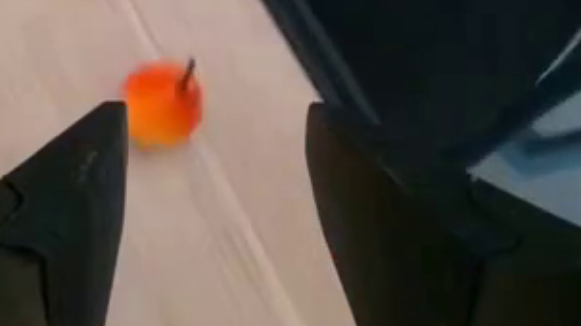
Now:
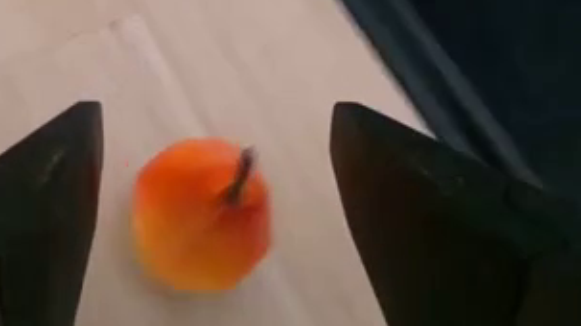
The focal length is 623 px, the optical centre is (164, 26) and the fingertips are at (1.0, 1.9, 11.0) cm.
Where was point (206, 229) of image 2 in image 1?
[164, 108]
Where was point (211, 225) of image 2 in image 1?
[168, 104]
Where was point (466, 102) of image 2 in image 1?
[332, 59]
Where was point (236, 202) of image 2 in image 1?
[184, 88]
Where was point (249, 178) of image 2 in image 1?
[192, 75]
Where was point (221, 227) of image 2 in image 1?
[174, 103]
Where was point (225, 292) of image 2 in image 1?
[175, 148]
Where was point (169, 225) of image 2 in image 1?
[147, 107]
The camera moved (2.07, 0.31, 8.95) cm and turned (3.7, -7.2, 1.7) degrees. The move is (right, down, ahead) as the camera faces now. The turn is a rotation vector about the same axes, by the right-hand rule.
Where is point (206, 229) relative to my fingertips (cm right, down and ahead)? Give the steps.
In image 1: (164, 108)
Lens distortion: small
With the camera's turn undone = (164, 108) rotated by (-3.7, 7.2, -1.7) degrees = (246, 149)
Disparity in y = 149 - 229 = -80 px
Pixels from centre = 149 - 26 = 123 px
Depth = (focal length * move down - pixels from centre * move ahead) / disparity = (623 * 0.31 - 123 * 8.95) / (-80) = (193.13 - 1100.85) / (-80) = -907.72 / (-80) = 11.3 cm
Right of the camera = (x - centre x) * depth / focal length = (206 - 164) * 11.3 / 623 = 0.8 cm
Down from the camera = (y - centre y) * depth / focal length = (229 - 26) * 11.3 / 623 = 3.7 cm
From the fingertips = (right, down, depth) - fingertips = (0.8, 3.7, 11.3) - (1.0, 1.9, 11.0) = (-0.2, 1.8, 0.3) cm
Would closing now pinch that exact spot? maybe
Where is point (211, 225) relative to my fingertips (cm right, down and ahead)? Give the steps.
In image 1: (168, 104)
Lens distortion: small
With the camera's turn undone = (168, 104) rotated by (-3.7, 7.2, -1.7) degrees = (250, 145)
Disparity in y = 145 - 225 = -80 px
Pixels from centre = 145 - 26 = 119 px
Depth = (focal length * move down - pixels from centre * move ahead) / disparity = (623 * 0.31 - 119 * 8.95) / (-80) = (193.13 - 1065.05) / (-80) = -871.92 / (-80) = 10.9 cm
Right of the camera = (x - centre x) * depth / focal length = (211 - 164) * 10.9 / 623 = 0.8 cm
Down from the camera = (y - centre y) * depth / focal length = (225 - 26) * 10.9 / 623 = 3.5 cm
From the fingertips = (right, down, depth) - fingertips = (0.8, 3.5, 10.9) - (1.0, 1.9, 11.0) = (-0.2, 1.6, -0.1) cm
Would closing now pinch that exact spot? maybe
